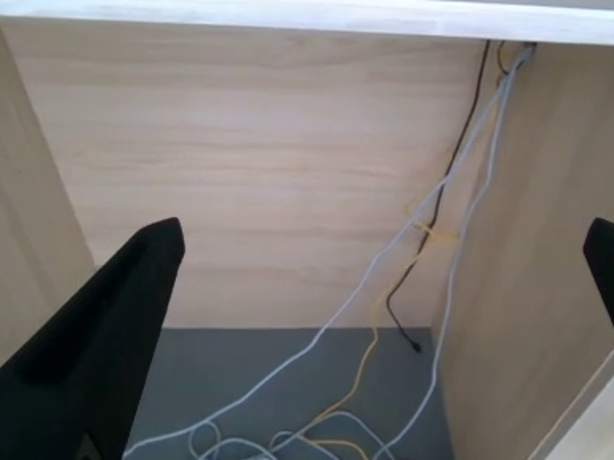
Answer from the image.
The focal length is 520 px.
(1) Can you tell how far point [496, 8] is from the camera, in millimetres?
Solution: The camera is 262 mm from point [496, 8].
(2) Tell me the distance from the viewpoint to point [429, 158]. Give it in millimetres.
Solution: I'd say 915 mm.
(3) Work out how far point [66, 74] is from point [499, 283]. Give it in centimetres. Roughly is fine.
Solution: ~72 cm
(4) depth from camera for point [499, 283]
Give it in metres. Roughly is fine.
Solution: Approximately 0.82 m.
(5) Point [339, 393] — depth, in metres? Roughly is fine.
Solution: I'd say 1.12 m.
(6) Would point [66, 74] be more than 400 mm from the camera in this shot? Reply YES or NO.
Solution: YES
